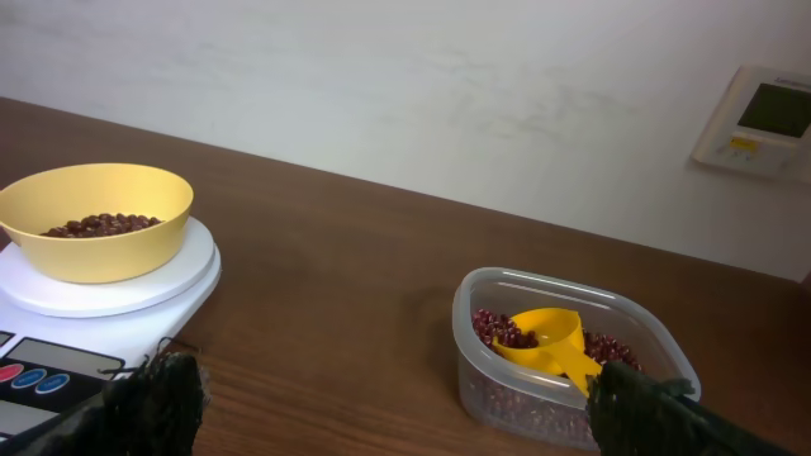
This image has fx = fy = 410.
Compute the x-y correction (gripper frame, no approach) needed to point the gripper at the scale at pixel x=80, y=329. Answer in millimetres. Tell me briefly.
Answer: Go 214 millimetres left and 103 millimetres down.
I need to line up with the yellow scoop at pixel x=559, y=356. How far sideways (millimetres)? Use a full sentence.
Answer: The sideways correction needed to align the end effector with the yellow scoop at pixel x=559, y=356 is 100 millimetres right.
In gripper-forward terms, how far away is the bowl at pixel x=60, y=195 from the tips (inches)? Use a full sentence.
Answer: In the gripper's forward direction, the gap from the tips to the bowl at pixel x=60, y=195 measures 9.1 inches.
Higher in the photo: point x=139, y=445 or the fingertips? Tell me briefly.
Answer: In the photo, the fingertips appear higher than point x=139, y=445.
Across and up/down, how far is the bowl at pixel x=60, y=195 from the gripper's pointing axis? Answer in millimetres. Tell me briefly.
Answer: Shift 273 millimetres left and 40 millimetres down.
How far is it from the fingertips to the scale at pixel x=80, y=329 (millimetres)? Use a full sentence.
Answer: Measured from the fingertips, the scale at pixel x=80, y=329 is 277 millimetres away.
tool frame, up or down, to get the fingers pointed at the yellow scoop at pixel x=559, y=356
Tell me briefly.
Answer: You'd move down.
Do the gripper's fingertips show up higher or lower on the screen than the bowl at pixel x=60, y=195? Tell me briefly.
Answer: The gripper's fingertips are lower in the photo.
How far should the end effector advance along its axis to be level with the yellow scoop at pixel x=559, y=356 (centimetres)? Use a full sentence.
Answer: Depth-wise, along the approach, the yellow scoop at pixel x=559, y=356 lies in front of the fingers by 13.3 centimetres.
